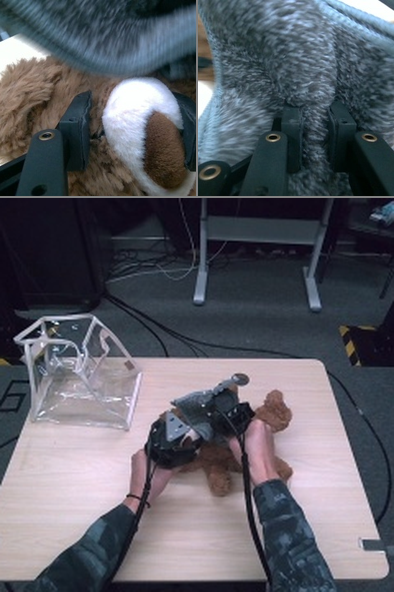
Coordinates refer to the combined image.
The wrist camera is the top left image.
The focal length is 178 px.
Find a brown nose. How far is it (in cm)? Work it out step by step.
Location: (163, 150)
Opposite edges: (145, 152), (183, 149)
Size in the image = √((183 − 145)² + (152 − 149)²) = 38 px
True size ≈ 1.6 cm
Distance from the camera = focal length × true size ÷ size in the image = 178 × 1.6 ÷ 38 = 7.5 cm
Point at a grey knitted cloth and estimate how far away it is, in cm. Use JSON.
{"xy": [123, 37], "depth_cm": 10.3}
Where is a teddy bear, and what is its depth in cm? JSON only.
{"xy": [25, 106], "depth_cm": 8.8}
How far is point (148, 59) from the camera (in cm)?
10.3
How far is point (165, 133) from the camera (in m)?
0.077
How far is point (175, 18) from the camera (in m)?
0.096
